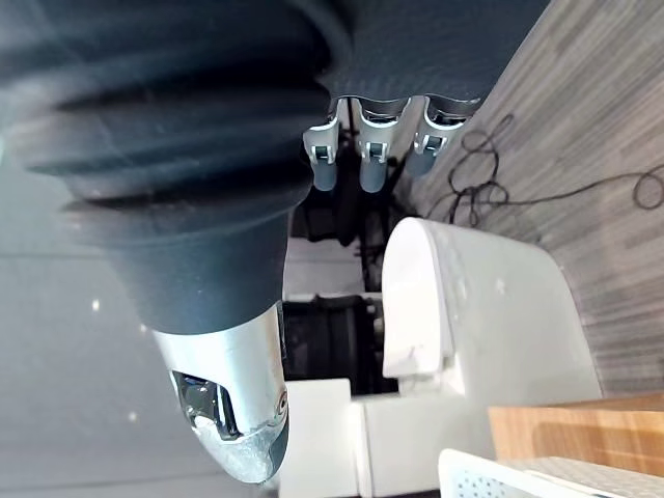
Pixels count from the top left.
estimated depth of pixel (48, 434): 45.4 in
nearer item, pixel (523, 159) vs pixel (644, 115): Pixel (644, 115)
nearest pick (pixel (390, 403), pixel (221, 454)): Pixel (221, 454)
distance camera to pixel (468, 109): 4.2 in
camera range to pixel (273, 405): 4.3 in
